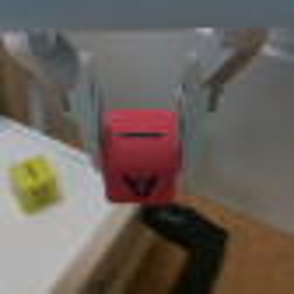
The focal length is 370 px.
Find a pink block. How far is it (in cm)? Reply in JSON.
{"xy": [141, 162], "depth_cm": 18.2}
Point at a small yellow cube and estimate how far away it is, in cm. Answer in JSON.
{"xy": [29, 183], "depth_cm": 34.1}
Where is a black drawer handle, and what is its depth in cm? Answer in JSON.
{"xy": [190, 232], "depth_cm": 31.7}
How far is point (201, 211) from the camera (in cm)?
51.7
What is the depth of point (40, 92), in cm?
52.6
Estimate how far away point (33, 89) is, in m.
0.517
